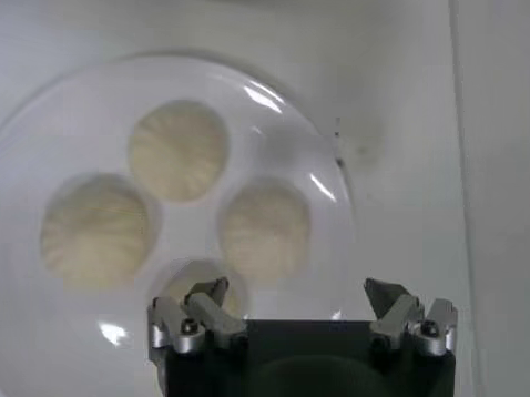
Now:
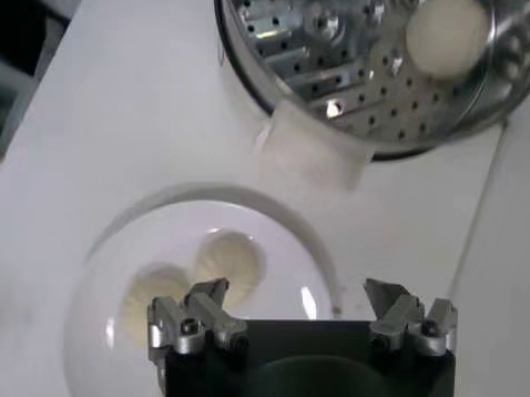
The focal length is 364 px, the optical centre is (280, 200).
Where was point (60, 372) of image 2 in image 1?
out of view
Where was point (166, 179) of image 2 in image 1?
[45, 60]
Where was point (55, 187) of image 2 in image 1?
out of view
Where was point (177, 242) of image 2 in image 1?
[91, 135]
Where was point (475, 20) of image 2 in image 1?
out of view
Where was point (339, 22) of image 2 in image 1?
out of view
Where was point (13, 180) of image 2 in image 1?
out of view
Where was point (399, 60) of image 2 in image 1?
out of view
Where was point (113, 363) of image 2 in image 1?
[62, 333]
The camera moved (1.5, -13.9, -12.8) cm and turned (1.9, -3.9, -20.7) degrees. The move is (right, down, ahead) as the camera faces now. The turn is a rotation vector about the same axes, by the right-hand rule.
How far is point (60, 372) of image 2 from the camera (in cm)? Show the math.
Match in image 1: out of view, so can't triangulate
Depth ≈ 41.2 cm
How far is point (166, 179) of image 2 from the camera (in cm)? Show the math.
Match in image 1: (45, 60)
Lens distortion: small
With the camera's turn undone = (45, 60) rotated by (-1.9, 3.9, 20.7) degrees = (140, 12)
Disparity in y = 12 - 179 = -167 px
Pixels from centre = 12 - 200 = -188 px
Depth = (focal length × move down - pixels from centre × move ahead) / disparity = (364 × (-13.9) - (-188) × (-12.8)) / (-167) = (-5059.6 - 2406.4) / (-167) = -7466 / (-167) = 44.7 cm
